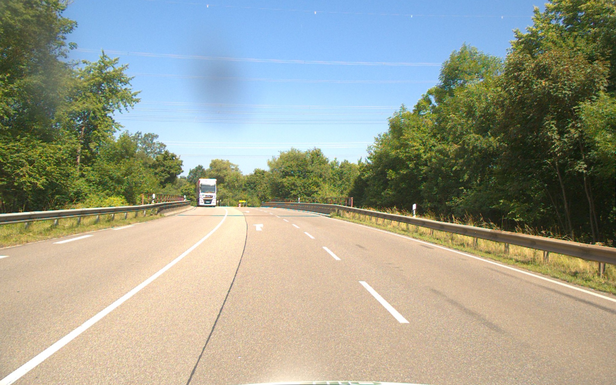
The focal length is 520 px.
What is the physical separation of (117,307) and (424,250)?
366 inches

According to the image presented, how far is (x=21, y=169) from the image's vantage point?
23.0 metres

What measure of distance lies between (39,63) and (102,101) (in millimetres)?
14731

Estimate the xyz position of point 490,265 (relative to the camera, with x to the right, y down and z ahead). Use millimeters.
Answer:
(3894, 1595, 11364)

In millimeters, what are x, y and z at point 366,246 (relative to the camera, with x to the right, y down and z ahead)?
(1591, 1612, 15364)

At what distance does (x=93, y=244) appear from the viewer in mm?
14621

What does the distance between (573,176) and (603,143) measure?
18.3 ft

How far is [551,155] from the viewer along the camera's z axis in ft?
68.7

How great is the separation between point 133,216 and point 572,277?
23.3 metres

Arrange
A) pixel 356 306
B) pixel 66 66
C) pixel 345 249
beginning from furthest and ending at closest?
pixel 66 66
pixel 345 249
pixel 356 306

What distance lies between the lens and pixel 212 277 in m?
9.32

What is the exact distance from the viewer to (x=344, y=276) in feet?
31.9

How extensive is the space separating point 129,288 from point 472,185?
20555 mm

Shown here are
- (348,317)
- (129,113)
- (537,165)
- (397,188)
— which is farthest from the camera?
(129,113)

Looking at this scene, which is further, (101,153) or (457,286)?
(101,153)

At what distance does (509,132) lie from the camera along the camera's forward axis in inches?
797

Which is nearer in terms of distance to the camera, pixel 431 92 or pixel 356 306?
pixel 356 306

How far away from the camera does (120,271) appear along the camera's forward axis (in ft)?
32.3

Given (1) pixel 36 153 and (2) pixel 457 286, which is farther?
(1) pixel 36 153

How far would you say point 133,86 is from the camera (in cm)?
4391

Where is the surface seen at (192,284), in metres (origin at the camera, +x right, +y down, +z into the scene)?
(-2.01, 1.52, 8.66)

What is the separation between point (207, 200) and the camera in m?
76.9

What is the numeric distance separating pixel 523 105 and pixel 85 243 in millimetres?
15420
